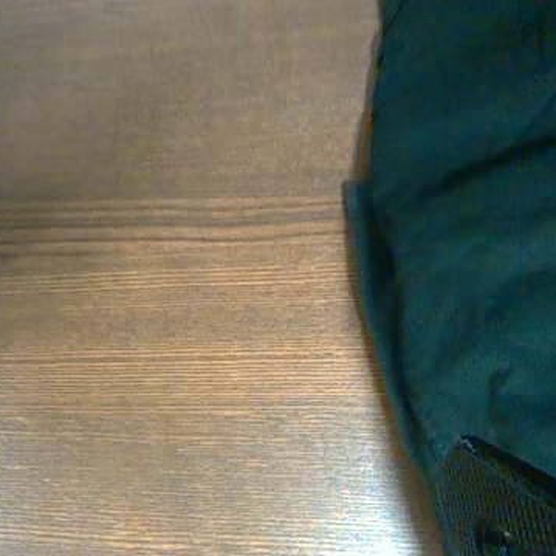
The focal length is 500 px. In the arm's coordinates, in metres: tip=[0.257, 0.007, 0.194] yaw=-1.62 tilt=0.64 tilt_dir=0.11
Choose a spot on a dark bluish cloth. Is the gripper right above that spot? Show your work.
Dark bluish cloth: at (530, 205)
Spot straight below the gripper: (250, 404)
Offset right in the picture ≈ 0.147 m
Offset up in the picture ≈ 0.102 m
Picture right, in the arm's axes = (cos(yaw), sin(yaw)) = (cos(-1.62), sin(-1.62)) = (-0.049, -0.999)
Picture up, in the arm's axes = (-sin(yaw), cos(yaw)) = (0.999, -0.049)
Move = offset right × picture right + offset up × picture up = 0.147 × (-0.049, -0.999) + 0.102 × (0.999, -0.049) = (0.095, -0.152) m
Target = tip + move = (0.257, 0.007) + (0.095, -0.152) = (0.352, -0.145) m
Distance to move = √(0.095² + (-0.152)²) = 0.179 m
Lined up (within 0.02 m)? 0.179 ≥ 0.02, so no
